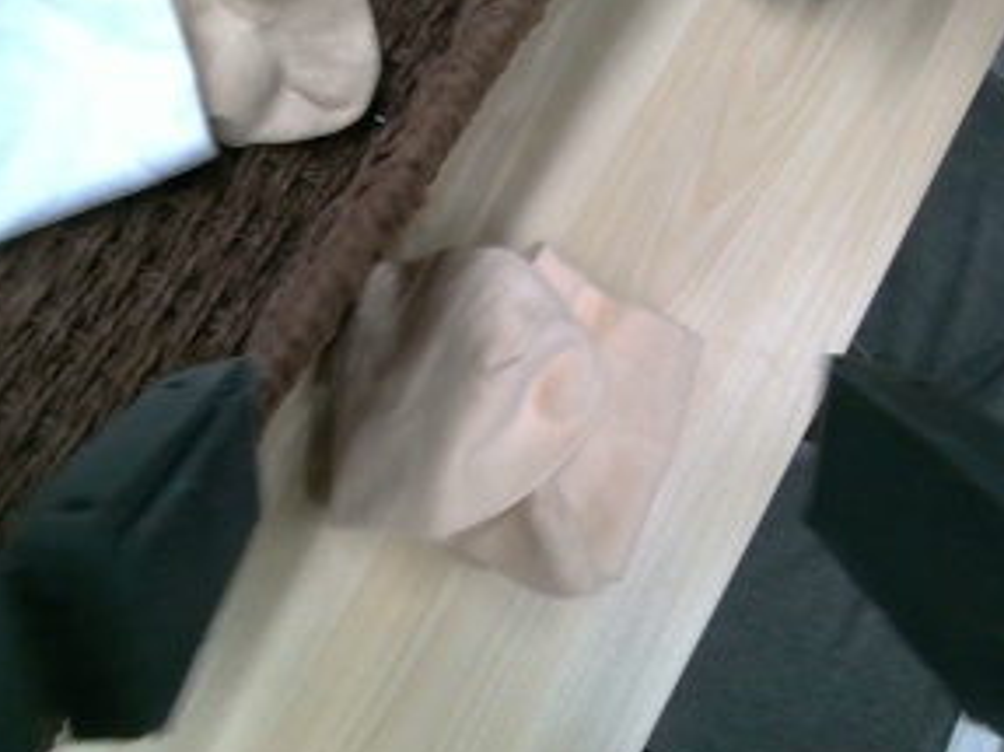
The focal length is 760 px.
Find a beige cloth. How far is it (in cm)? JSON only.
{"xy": [515, 379], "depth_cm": 20.1}
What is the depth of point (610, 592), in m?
0.249
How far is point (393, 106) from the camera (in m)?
0.237
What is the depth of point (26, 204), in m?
0.205
